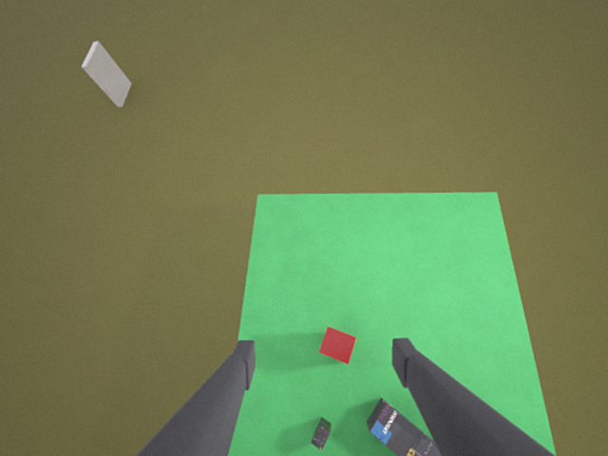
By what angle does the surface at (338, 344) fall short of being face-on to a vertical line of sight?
Approx. 0°.

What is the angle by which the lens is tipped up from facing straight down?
Approx. 24°.

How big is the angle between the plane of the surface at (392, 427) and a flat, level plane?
Approx. 0°.

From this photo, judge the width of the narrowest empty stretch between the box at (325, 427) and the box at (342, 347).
Approx. 11.0 cm.

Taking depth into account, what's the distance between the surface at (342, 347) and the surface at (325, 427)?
Approx. 15.9 cm.

